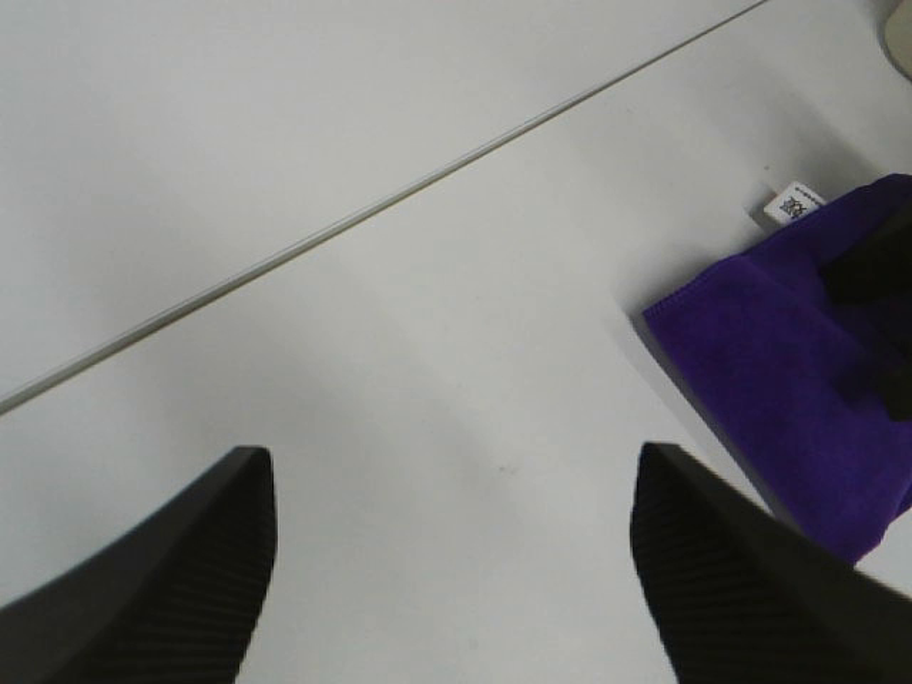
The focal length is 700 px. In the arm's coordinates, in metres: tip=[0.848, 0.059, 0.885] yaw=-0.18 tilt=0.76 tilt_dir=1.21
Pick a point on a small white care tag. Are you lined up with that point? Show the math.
Small white care tag: at (793, 204)
Spot straight below the gripper: (368, 548)
Error right in the picture ≈ 0.222 m
Error up in the picture ≈ 0.184 m
Picture right, in the arm's axes = (cos(yaw), sin(yaw)) = (cos(-0.18), sin(-0.18)) = (0.984, -0.179)
Picture up, in the arm's axes = (-sin(yaw), cos(yaw)) = (0.179, 0.984)
Move = error right * picture right + error up * picture up = 0.222 * (0.984, -0.179) + 0.184 * (0.179, 0.984) = (0.251, 0.141) m
Goal = tip + move = (0.848, 0.059) + (0.251, 0.141) = (1.099, 0.200) m
Length of the move = sqrt(0.251^2 + 0.141^2) = 0.288 m
Lined up (within 0.02 m)? 0.288 >= 0.02, so no
